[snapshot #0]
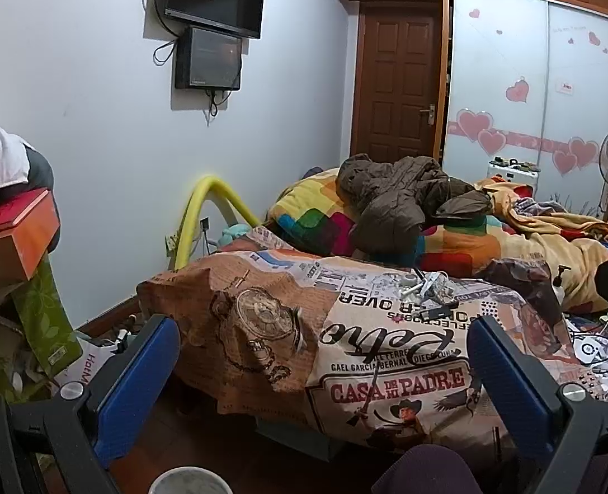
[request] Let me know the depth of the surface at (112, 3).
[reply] 88cm
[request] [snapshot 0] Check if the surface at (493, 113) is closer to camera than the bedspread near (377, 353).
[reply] no
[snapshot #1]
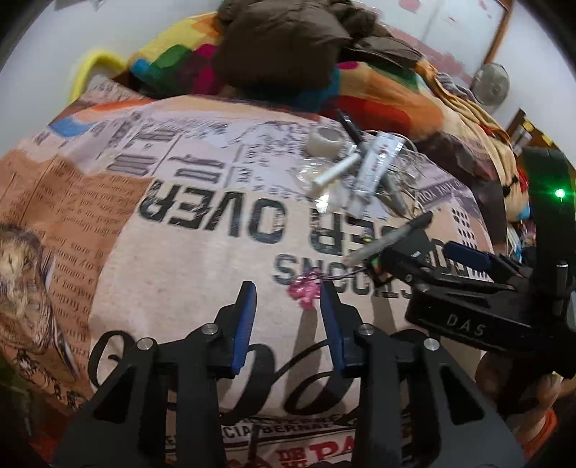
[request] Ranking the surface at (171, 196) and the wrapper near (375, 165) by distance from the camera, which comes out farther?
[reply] the wrapper near (375, 165)
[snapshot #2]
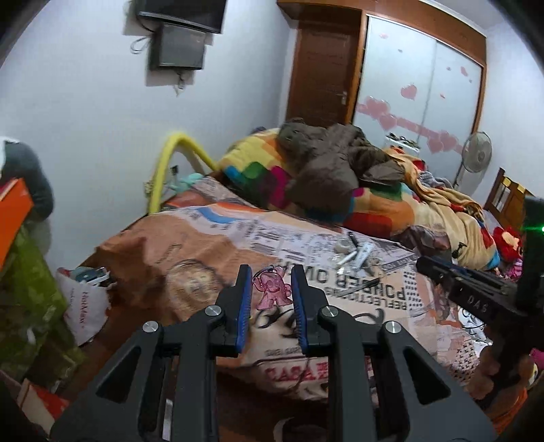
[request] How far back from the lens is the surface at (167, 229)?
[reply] 45cm
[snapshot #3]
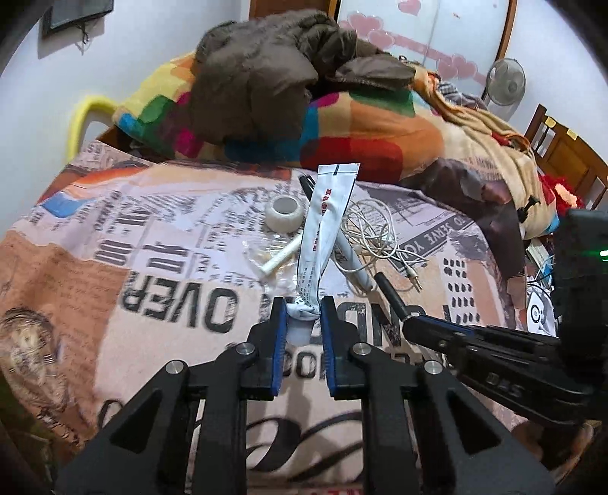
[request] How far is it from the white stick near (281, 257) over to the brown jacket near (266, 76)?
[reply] 22cm
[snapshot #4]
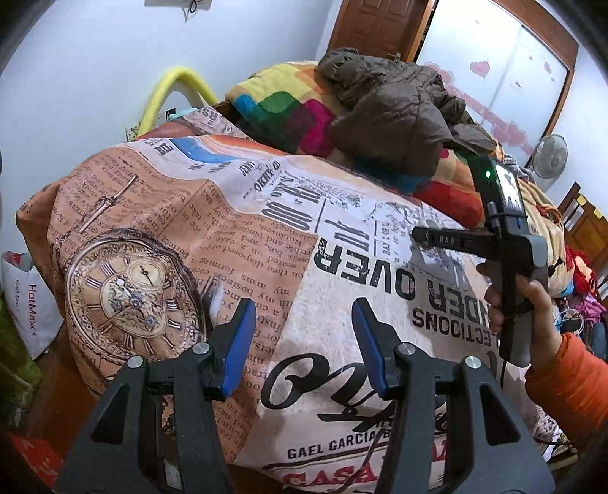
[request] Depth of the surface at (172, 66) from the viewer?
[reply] 72cm
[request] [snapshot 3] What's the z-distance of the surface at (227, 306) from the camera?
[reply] 18cm
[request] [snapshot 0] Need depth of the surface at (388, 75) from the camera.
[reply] 292cm
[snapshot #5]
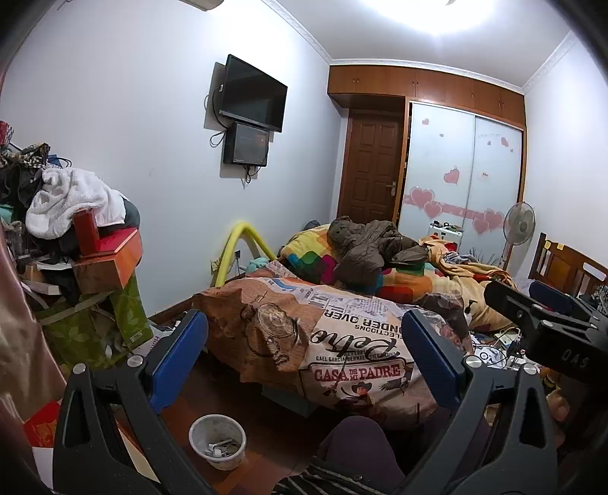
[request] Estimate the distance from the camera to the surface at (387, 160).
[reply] 297cm
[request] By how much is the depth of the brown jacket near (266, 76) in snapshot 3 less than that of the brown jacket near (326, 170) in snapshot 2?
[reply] 35cm
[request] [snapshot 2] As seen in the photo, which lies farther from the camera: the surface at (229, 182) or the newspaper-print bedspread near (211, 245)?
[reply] the surface at (229, 182)
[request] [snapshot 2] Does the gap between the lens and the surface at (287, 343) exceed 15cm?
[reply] yes
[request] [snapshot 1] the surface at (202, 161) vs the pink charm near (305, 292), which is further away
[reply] the surface at (202, 161)
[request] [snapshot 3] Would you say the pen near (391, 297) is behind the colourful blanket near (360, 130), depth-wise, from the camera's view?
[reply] no
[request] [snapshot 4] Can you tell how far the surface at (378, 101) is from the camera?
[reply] 32cm
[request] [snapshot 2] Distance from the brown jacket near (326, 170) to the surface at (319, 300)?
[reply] 54cm
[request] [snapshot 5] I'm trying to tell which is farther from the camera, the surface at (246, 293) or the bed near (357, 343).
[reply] the surface at (246, 293)
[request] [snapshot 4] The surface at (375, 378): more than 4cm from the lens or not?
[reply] yes
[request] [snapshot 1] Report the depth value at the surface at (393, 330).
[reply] 13cm
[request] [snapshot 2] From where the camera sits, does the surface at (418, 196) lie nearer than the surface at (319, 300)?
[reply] no
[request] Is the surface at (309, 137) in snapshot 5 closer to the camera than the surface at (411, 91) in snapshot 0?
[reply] yes
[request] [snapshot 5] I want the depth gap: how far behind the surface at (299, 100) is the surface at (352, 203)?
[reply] 133cm
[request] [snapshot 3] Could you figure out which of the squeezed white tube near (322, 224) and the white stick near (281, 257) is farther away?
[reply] the white stick
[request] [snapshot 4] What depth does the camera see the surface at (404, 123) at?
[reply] 32cm
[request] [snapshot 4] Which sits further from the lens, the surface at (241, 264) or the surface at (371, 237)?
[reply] the surface at (371, 237)
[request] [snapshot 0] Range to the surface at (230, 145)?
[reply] 180cm
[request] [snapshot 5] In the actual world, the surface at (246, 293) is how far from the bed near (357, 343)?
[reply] 40cm
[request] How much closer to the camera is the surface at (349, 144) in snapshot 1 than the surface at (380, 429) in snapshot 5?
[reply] 12cm
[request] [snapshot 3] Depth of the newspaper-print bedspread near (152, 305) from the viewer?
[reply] 17cm
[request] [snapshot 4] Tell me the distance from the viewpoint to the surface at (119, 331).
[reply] 13cm
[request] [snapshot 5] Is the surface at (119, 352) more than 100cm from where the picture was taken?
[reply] no
